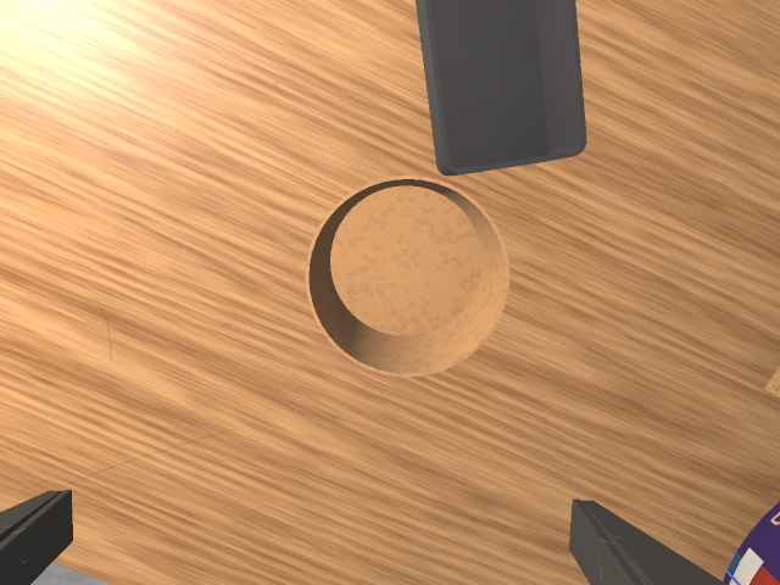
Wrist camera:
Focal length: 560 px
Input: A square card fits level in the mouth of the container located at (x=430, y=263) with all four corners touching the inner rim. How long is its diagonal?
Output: 7.1 centimeters
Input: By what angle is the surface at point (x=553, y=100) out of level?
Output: 90 degrees
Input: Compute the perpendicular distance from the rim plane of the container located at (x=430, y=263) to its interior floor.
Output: 4.7 centimeters
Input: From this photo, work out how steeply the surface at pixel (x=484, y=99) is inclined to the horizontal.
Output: 0 degrees
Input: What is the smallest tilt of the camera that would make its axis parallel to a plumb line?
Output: 10 degrees
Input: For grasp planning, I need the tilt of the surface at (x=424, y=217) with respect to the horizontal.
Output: 0 degrees
